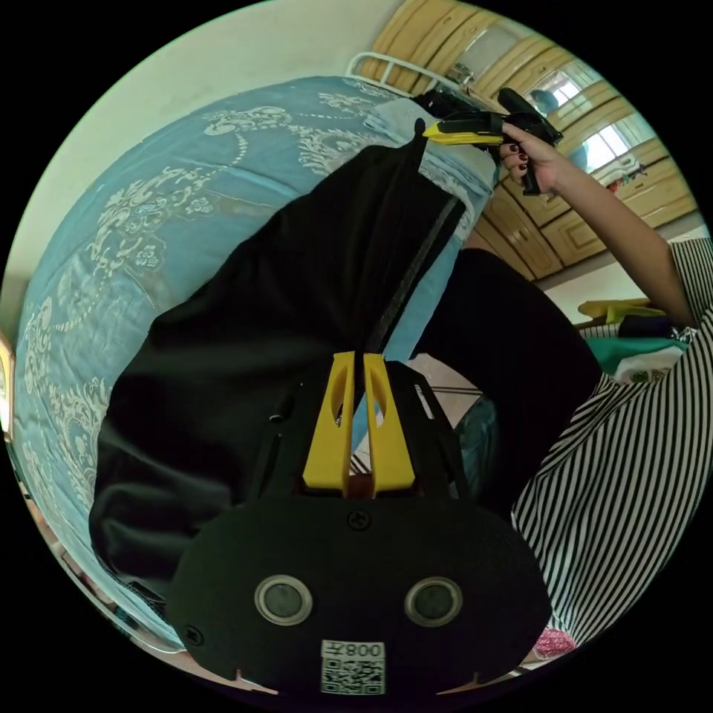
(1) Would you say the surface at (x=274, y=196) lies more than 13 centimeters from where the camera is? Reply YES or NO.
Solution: YES
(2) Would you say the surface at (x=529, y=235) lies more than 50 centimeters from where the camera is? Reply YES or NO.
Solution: YES
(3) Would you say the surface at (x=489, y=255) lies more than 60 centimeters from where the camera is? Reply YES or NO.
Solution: NO
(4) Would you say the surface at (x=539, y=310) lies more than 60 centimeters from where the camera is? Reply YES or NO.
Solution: NO
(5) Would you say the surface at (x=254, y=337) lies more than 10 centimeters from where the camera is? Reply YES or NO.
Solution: YES
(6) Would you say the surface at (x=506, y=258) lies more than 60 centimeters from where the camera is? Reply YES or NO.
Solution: YES
